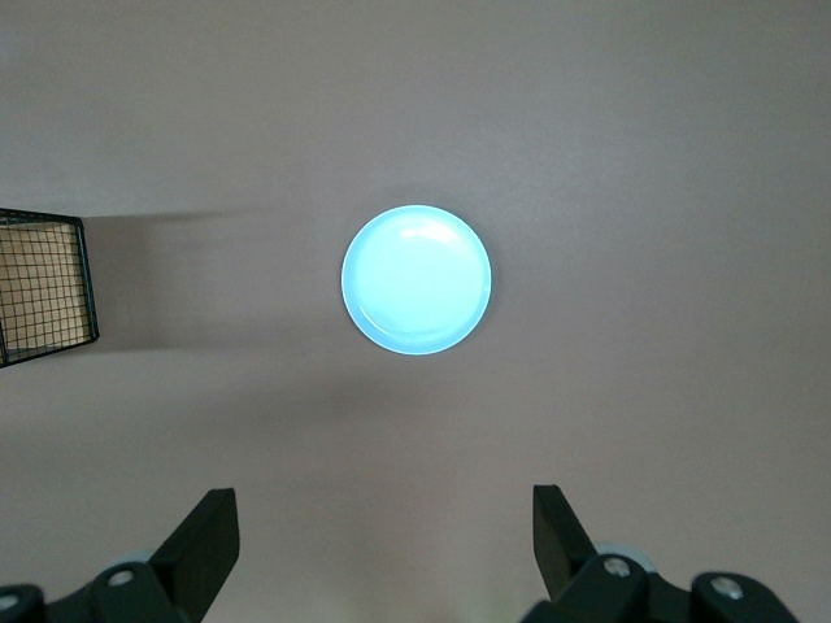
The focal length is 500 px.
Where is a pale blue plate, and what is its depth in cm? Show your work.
Pixel: (417, 266)
Edge pixels: (416, 205), (416, 354)
Apparent size = 354 - 205 = 149 px
Actual size ≈ 18.5 cm
Distance from the camera = focal length · actual size / apparent size = 500 · 18.5 / 149 = 62.1 cm
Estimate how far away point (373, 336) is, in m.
0.632
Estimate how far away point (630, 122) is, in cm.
60.6
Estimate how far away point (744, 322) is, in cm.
63.7
